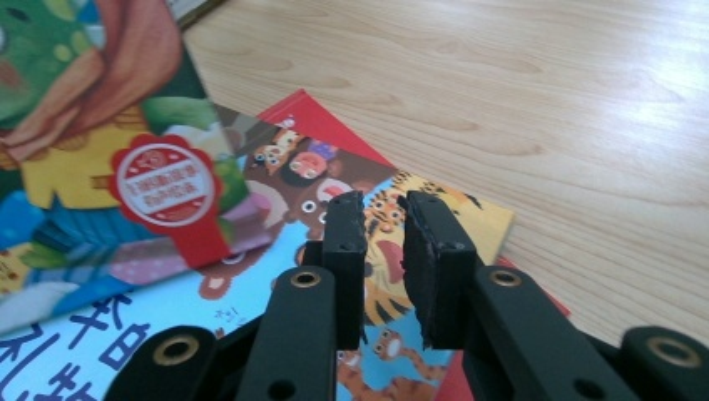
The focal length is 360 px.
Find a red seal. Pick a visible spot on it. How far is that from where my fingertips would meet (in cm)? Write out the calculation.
Where the fingertips would meet: pixel (382, 221), depth ≈ 11.2 cm
Red seal: pixel (166, 187), depth ≈ 13.0 cm
Ahead = object depth - fingertip depth = 13.0 - 11.2 = 1.8 cm
Right of the fingertips ≈ -7.6 cm
Down from the fingertips ≈ -1.1 cm
Straight-line distance = √(ahead² + right² + down²) = √(1.8² + (-7.6)² + (-1.1)²) = 7.9 cm
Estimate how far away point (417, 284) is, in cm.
8.6
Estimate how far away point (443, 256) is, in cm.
7.2
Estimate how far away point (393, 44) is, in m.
0.25
